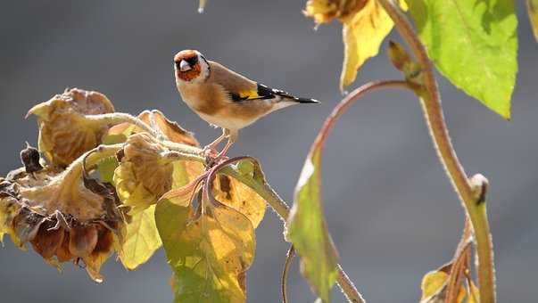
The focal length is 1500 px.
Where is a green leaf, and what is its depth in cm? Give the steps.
Location: (140, 239)
Endpoints: (129, 269), (153, 205)
Size in pixels = √((153 - 129)² + (269 - 205)²) = 68 px
Actual size ≈ 5.9 cm
Depth = focal length · actual size / size in pixels = 1500 · 5.9 / 68 = 130.1 cm
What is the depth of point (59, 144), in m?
1.251
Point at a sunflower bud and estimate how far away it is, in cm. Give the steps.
Location: (70, 124)
Endpoints: (45, 155), (97, 93)
Size in pixels = √((97 - 45)² + (155 - 93)²) = 81 px
Actual size ≈ 6.8 cm
Depth = focal length · actual size / size in pixels = 1500 · 6.8 / 81 = 125.9 cm
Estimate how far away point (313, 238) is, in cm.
92.9
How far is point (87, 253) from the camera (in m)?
1.177
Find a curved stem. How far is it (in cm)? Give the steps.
Location: (349, 102)
Endpoints: (310, 149), (401, 80)
Size in pixels = √((401 - 310)² + (149 - 80)²) = 114 px
Actual size ≈ 7.4 cm
Depth = focal length · actual size / size in pixels = 1500 · 7.4 / 114 = 97.4 cm
